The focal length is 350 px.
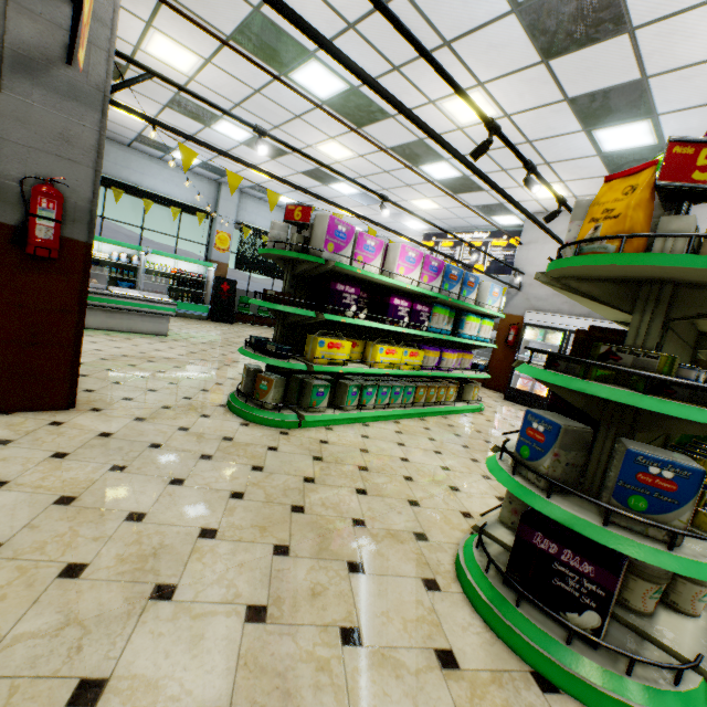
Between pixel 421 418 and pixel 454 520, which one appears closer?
pixel 454 520

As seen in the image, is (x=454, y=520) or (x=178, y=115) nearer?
(x=454, y=520)

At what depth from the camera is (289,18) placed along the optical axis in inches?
74.4

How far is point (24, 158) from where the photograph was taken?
9.07 feet

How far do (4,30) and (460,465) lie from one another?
5377mm

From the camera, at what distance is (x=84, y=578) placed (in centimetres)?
163

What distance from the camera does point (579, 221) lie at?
2.21m

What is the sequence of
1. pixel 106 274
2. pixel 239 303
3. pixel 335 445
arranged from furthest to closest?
pixel 239 303 → pixel 106 274 → pixel 335 445

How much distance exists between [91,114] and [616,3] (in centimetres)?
515

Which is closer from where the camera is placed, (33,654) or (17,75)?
(33,654)

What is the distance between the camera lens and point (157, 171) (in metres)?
11.7

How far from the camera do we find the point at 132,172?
11242 mm

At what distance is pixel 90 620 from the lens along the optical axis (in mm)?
1443

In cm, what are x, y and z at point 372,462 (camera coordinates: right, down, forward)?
(19, 109, 355)

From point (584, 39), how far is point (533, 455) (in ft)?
16.4

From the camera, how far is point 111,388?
4.11 m

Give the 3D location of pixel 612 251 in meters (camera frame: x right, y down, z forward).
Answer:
(1.27, -0.50, 1.74)

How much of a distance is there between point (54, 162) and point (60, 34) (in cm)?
94

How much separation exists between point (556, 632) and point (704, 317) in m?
1.67

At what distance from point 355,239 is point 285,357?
1.70 metres

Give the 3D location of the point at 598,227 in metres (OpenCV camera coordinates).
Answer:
(1.27, -0.65, 1.83)

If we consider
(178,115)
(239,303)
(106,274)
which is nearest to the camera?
(178,115)

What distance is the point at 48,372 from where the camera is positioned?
3150mm
